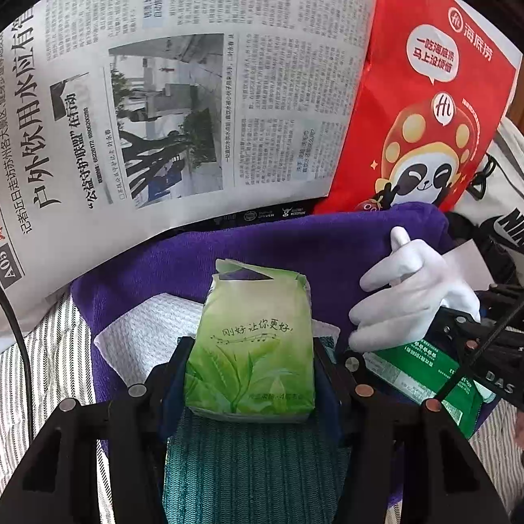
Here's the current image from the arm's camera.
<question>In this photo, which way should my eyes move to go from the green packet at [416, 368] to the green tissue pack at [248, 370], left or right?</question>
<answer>Left</answer>
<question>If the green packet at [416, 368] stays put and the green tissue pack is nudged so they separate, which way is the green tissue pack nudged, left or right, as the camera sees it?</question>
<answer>Left</answer>
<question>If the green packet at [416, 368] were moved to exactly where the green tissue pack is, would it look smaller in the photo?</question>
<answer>No</answer>
